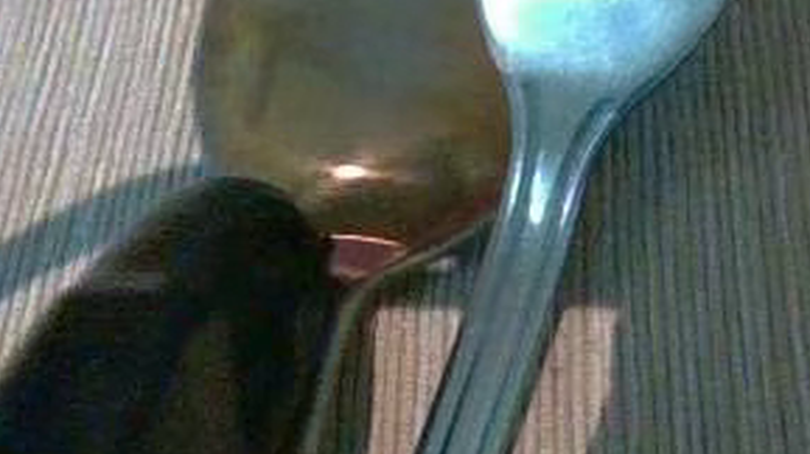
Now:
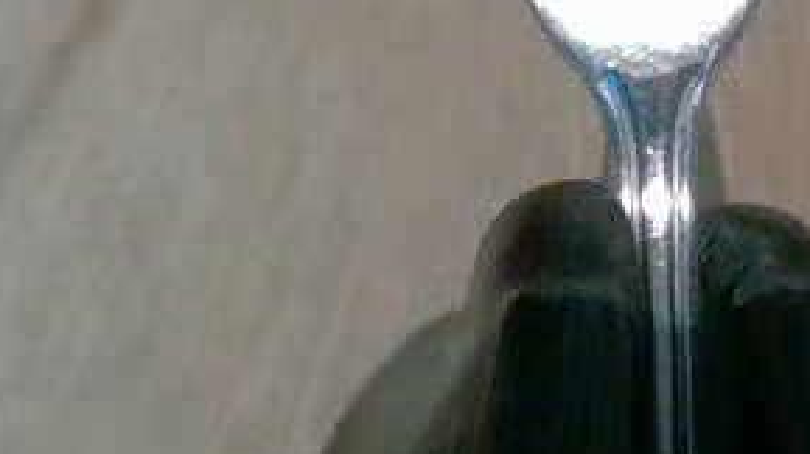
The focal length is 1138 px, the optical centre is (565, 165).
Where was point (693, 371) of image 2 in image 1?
on the gripper
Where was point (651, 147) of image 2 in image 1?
moved
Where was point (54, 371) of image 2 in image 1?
out of view
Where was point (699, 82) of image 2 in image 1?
moved
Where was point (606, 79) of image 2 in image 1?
moved
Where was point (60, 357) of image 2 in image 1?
out of view
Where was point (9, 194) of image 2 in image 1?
out of view
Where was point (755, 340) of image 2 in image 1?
on the gripper
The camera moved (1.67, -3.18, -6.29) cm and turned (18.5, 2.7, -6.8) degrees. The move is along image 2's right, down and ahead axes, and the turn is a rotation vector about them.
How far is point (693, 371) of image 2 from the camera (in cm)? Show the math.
Match in image 1: it moves with the camera, so can't triangulate
Depth by eye: about 8.1 cm
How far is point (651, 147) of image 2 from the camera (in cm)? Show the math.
Match in image 1: it moved, so can't triangulate
Depth by eye: about 10.0 cm
